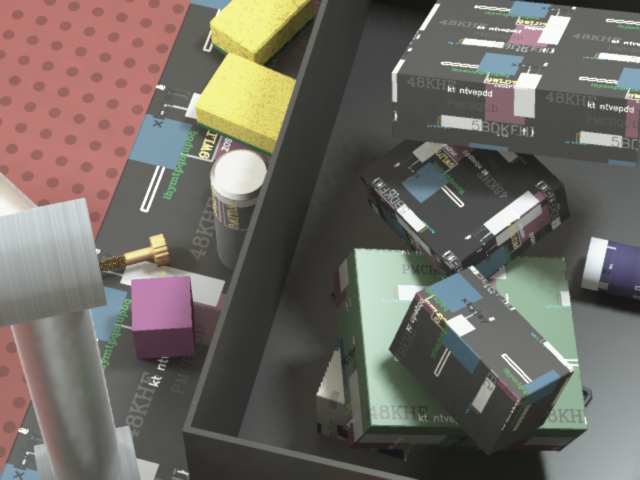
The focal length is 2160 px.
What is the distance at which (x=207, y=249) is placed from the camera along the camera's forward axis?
1989 mm

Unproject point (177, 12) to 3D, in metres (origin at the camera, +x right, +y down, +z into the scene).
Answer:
(-0.199, -0.318, 3.013)

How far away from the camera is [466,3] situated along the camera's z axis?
1864 mm

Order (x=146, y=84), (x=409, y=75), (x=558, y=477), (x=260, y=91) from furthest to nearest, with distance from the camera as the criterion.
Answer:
(x=146, y=84), (x=260, y=91), (x=558, y=477), (x=409, y=75)

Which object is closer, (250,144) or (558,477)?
(558,477)

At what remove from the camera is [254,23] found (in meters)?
2.074

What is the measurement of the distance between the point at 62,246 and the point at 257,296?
0.459 m

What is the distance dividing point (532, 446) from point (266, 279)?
268mm

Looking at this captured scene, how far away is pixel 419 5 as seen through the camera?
211.6 centimetres

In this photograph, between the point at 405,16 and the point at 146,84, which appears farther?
the point at 146,84

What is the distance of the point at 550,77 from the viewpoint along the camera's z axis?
5.694ft

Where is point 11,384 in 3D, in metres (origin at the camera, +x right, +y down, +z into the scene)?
(-0.389, 0.182, 2.714)

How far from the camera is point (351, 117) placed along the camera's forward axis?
6.758ft

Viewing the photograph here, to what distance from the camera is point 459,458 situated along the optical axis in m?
1.874

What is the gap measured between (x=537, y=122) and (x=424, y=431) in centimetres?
26.8

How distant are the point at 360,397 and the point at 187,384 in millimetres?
217

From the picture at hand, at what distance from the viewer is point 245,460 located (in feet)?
5.466
